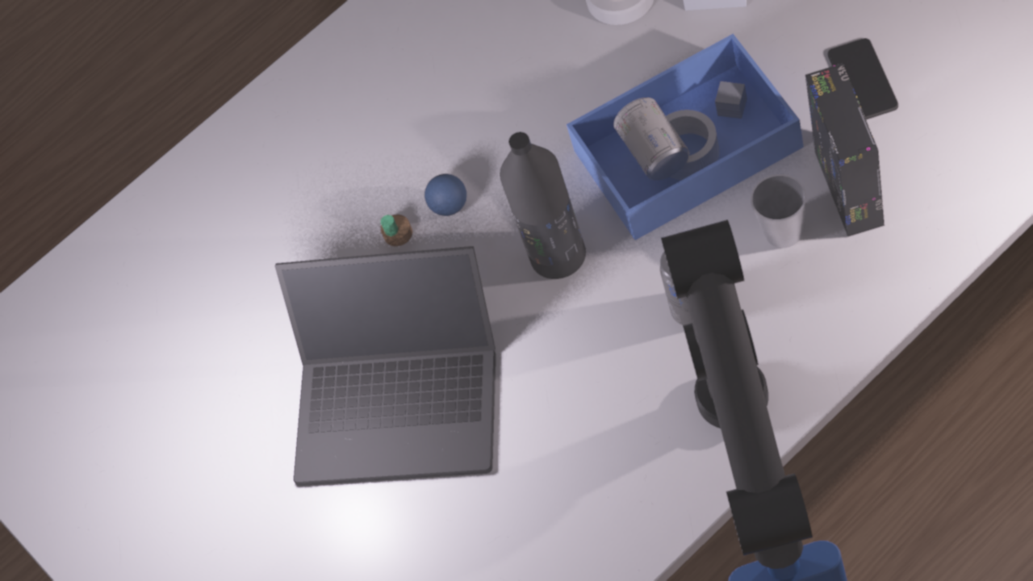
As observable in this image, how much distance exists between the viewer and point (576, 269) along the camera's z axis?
10.319 ft

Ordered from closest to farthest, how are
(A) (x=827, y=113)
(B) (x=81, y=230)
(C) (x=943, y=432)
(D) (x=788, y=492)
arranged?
1. (D) (x=788, y=492)
2. (A) (x=827, y=113)
3. (B) (x=81, y=230)
4. (C) (x=943, y=432)

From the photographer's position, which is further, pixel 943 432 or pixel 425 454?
pixel 943 432

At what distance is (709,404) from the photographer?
2.95 metres

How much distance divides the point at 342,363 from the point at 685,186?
23.01 inches

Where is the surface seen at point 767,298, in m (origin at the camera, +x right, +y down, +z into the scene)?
(0.373, 0.011, 3.059)

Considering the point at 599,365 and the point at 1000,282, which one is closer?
the point at 599,365

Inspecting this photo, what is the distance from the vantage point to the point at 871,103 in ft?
10.46

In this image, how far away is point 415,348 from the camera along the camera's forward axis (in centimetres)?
310.3

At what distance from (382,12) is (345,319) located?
0.65 metres

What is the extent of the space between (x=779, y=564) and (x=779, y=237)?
68.4 centimetres

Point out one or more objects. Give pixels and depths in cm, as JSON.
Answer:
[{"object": "ball", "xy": [445, 194], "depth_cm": 319.3}, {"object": "phone", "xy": [866, 77], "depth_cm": 321.5}]

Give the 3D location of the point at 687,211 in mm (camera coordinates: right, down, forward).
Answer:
(263, -122, 3163)

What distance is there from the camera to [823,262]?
3.07 metres

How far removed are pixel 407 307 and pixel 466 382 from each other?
14.3 cm

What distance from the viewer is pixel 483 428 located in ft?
9.93

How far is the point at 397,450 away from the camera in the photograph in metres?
3.04

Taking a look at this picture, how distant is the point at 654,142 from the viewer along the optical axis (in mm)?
3091
